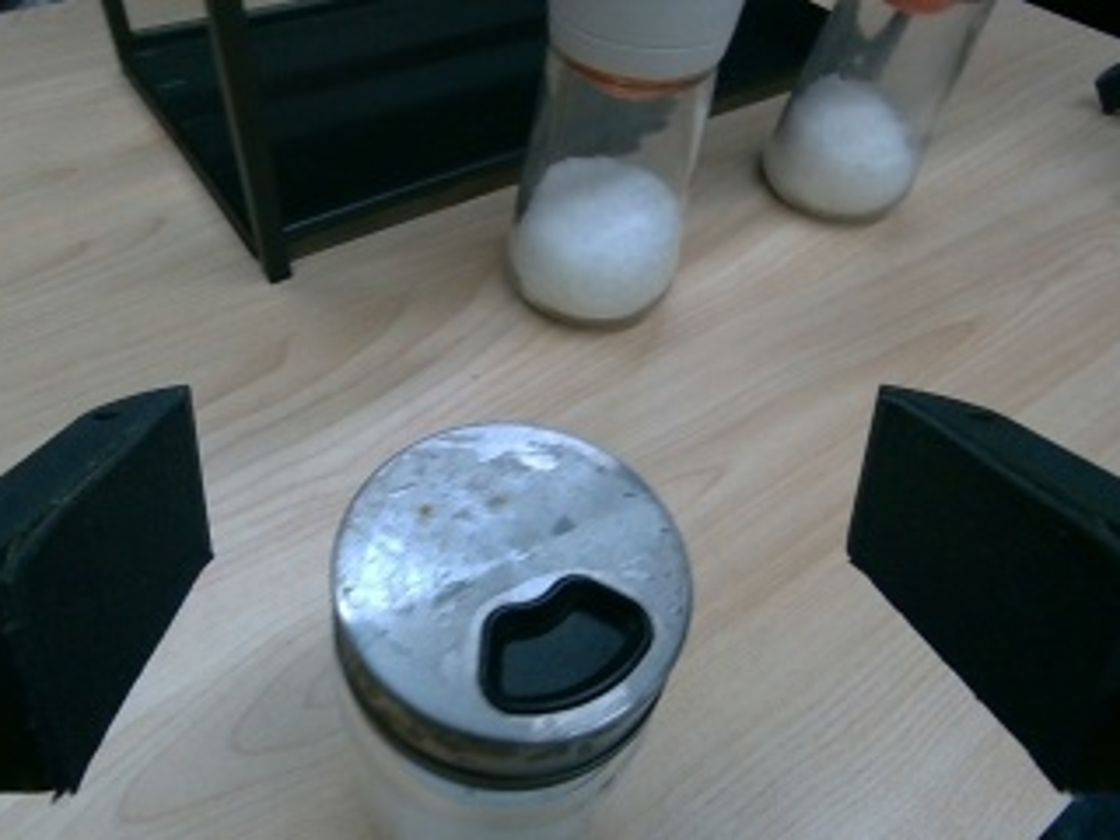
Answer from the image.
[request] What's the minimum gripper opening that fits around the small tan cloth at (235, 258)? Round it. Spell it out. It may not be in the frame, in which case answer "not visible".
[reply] not visible
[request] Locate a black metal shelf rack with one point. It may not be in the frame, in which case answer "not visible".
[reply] (253, 141)
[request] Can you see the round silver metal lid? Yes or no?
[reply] yes
